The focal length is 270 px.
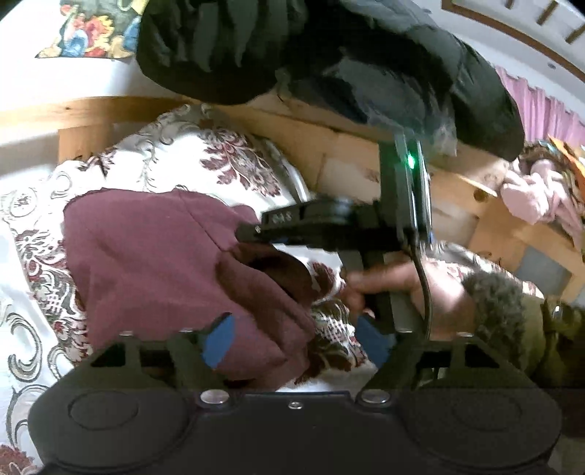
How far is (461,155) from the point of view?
1.289 feet

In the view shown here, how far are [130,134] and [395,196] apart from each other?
0.52 meters

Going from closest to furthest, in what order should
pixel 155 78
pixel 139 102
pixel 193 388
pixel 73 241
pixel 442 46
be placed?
pixel 193 388 → pixel 73 241 → pixel 442 46 → pixel 155 78 → pixel 139 102

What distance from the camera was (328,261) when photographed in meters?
0.34

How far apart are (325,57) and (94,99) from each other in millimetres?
410

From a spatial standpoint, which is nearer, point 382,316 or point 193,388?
point 193,388

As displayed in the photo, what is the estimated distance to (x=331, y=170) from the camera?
0.52 metres

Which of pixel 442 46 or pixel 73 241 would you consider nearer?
pixel 73 241

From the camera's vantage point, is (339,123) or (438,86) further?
(339,123)

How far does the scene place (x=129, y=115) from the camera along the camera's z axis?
0.41 metres

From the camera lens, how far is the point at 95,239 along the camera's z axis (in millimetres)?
238

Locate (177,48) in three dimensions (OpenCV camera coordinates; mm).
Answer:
(-151, -258, 248)

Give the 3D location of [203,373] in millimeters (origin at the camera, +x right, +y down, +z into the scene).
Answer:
(-27, 35, 70)

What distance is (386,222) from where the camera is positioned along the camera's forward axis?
17.6 centimetres

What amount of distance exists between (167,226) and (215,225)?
58mm

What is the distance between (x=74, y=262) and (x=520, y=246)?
2.262 feet

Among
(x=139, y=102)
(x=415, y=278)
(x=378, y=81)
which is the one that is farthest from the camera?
(x=139, y=102)

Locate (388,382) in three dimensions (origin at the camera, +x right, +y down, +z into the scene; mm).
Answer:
(25, 36, 65)

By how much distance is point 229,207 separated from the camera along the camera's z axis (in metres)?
0.34

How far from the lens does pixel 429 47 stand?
0.823 feet

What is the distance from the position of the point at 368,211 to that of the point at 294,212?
0.178 ft

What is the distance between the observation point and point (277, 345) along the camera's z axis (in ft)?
0.72

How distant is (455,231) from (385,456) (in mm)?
517
